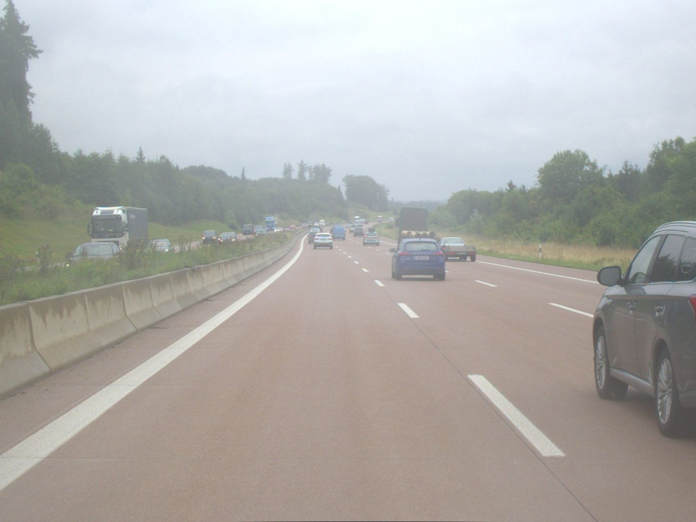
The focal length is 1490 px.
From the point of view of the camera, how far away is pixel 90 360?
17700 millimetres

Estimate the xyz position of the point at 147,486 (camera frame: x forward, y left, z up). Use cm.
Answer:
(908, 122, -137)

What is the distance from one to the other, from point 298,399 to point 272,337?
27.2ft

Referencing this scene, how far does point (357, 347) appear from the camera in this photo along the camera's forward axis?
20.4 meters

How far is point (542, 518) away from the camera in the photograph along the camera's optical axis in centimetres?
814

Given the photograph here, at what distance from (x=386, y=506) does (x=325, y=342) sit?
12819 millimetres

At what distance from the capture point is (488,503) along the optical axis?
28.4ft

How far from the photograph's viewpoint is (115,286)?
70.5 ft

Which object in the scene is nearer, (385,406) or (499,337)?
(385,406)

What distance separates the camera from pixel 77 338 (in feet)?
58.2

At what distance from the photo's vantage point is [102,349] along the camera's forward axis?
18.7 meters

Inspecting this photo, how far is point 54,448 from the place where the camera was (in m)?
10.7

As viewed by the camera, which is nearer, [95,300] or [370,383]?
[370,383]

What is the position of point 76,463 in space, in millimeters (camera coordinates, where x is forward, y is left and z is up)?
(10023, 1826, -1353)

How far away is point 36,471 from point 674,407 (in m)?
5.22

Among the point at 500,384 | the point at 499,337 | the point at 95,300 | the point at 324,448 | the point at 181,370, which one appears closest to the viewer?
the point at 324,448

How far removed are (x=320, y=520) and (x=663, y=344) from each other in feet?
15.8

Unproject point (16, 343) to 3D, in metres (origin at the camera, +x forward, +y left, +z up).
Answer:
(14.74, 3.27, -0.81)

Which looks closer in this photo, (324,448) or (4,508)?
(4,508)

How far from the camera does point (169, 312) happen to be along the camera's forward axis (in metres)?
26.1

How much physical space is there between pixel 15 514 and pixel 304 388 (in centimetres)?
689

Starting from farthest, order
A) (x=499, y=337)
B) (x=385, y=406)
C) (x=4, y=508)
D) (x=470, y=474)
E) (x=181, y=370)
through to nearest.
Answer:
(x=499, y=337) → (x=181, y=370) → (x=385, y=406) → (x=470, y=474) → (x=4, y=508)

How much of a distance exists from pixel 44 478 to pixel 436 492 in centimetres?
247
